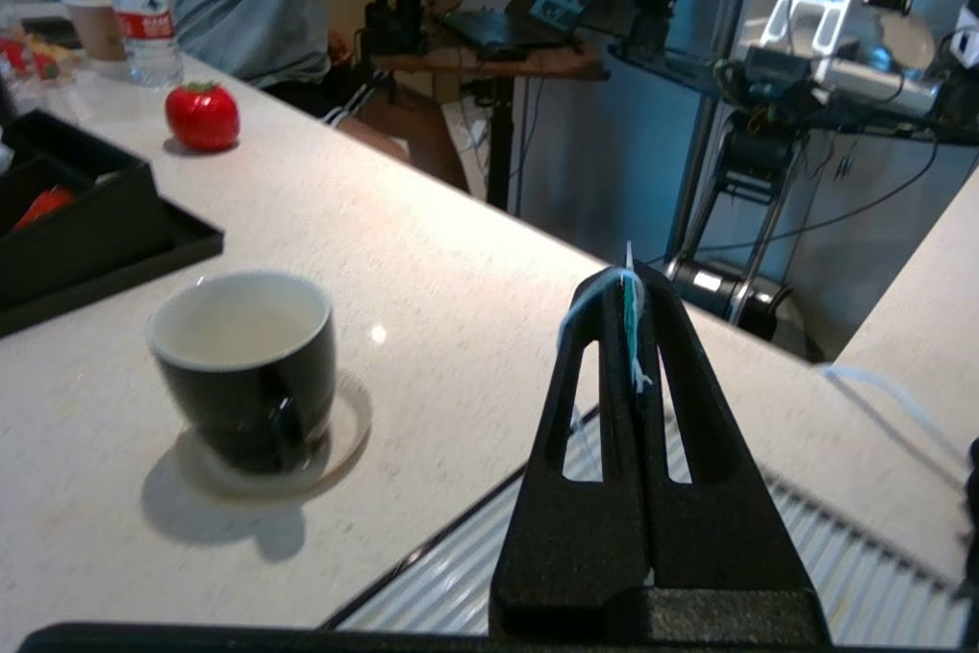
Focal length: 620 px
Which should a helper touch first if told to work through the objects from right to left in this photo, the laptop or the cup?

the laptop

Suppose the cup and the laptop swapped positions. From the camera's view, which side of the cup would the laptop sit on, left or right?

left

Suppose the cup and the laptop were aligned directly in front of the lens, one behind the other. Which would hide the other, the cup or the laptop?

the cup

First claim: the laptop is not nearer the camera than the cup. Second claim: the cup is not nearer the camera than the laptop. Which is accurate, the second claim or the first claim?

the first claim

